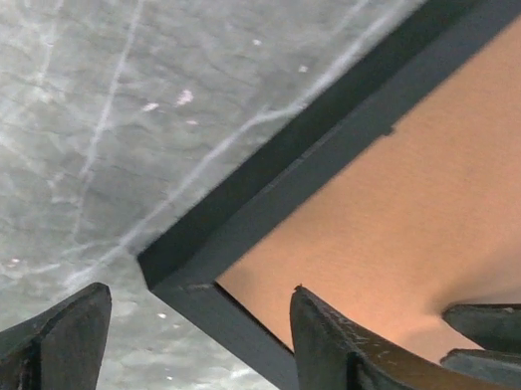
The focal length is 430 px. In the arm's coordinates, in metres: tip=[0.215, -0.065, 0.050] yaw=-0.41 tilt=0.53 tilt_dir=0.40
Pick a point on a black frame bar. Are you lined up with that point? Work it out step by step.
Black frame bar: at (447, 30)
Where the gripper would land: (177, 257)
Gap right in the image ~ 0.105 m
Gap up in the image ~ 0.079 m
Image right, in the arm's axes = (cos(yaw), sin(yaw)) = (cos(-0.41), sin(-0.41)) = (0.917, -0.399)
Image up, in the arm's axes = (-sin(yaw), cos(yaw)) = (0.399, 0.917)
Move = gap right * image right + gap up * image up = 0.105 * (0.917, -0.399) + 0.079 * (0.399, 0.917) = (0.128, 0.031) m
Goal = tip + move = (0.215, -0.065) + (0.128, 0.031) = (0.343, -0.034) m
Length of the move = sqrt(0.128**2 + 0.031**2) = 0.132 m
Lined up (within 0.02 m)? 0.132 >= 0.02, so no
